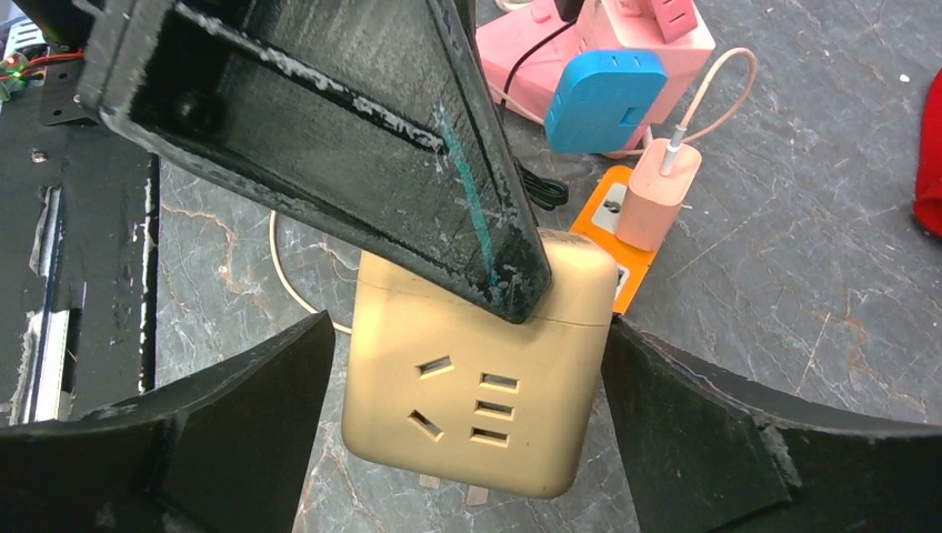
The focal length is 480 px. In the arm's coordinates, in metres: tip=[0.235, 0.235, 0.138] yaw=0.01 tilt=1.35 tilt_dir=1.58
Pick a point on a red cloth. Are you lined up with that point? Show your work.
Red cloth: pixel (927, 208)
Going straight down, the gripper lands at: (463, 322)
Error right in the image: about 0.280 m
Error up in the image: about 0.109 m
Image right, in the arm's axes = (cos(yaw), sin(yaw)) = (cos(0.01), sin(0.01)) = (1.000, 0.010)
Image up, in the arm's axes = (-sin(yaw), cos(yaw)) = (-0.010, 1.000)
Move = error right * image right + error up * image up = 0.280 * (1.000, 0.010) + 0.109 * (-0.010, 1.000) = (0.279, 0.112) m
Goal = tip + move = (0.235, 0.235) + (0.279, 0.112) = (0.514, 0.347) m
Length of the move = sqrt(0.279^2 + 0.112^2) = 0.301 m
Lined up (within 0.02 m)? 0.301 >= 0.02, so no
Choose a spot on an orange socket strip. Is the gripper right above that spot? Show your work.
Orange socket strip: pixel (597, 221)
Going straight down, the gripper lands at: (463, 322)
Error right in the image: about 0.075 m
Error up in the image: about 0.095 m
Image right, in the arm's axes = (cos(yaw), sin(yaw)) = (cos(0.01), sin(0.01)) = (1.000, 0.010)
Image up, in the arm's axes = (-sin(yaw), cos(yaw)) = (-0.010, 1.000)
Move = error right * image right + error up * image up = 0.075 * (1.000, 0.010) + 0.095 * (-0.010, 1.000) = (0.074, 0.096) m
Goal = tip + move = (0.235, 0.235) + (0.074, 0.096) = (0.309, 0.331) m
Length of the move = sqrt(0.074^2 + 0.096^2) = 0.121 m
Lined up (within 0.02 m)? 0.121 >= 0.02, so no
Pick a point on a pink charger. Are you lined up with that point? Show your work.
Pink charger: pixel (659, 27)
Going straight down, the gripper lands at: (463, 322)
Error right in the image: about 0.104 m
Error up in the image: about 0.177 m
Image right, in the arm's axes = (cos(yaw), sin(yaw)) = (cos(0.01), sin(0.01)) = (1.000, 0.010)
Image up, in the arm's axes = (-sin(yaw), cos(yaw)) = (-0.010, 1.000)
Move = error right * image right + error up * image up = 0.104 * (1.000, 0.010) + 0.177 * (-0.010, 1.000) = (0.102, 0.178) m
Goal = tip + move = (0.235, 0.235) + (0.102, 0.178) = (0.337, 0.413) m
Length of the move = sqrt(0.102^2 + 0.178^2) = 0.205 m
Lined up (within 0.02 m)? 0.205 >= 0.02, so no
